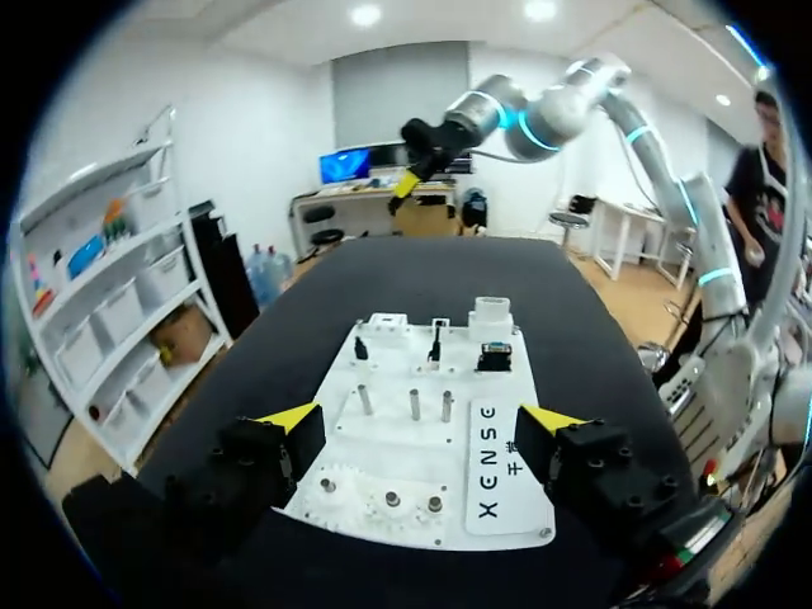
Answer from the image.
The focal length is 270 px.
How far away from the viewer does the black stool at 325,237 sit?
2074 millimetres
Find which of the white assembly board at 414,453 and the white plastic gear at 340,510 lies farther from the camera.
The white assembly board
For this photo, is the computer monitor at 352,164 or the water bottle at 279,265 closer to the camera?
The water bottle
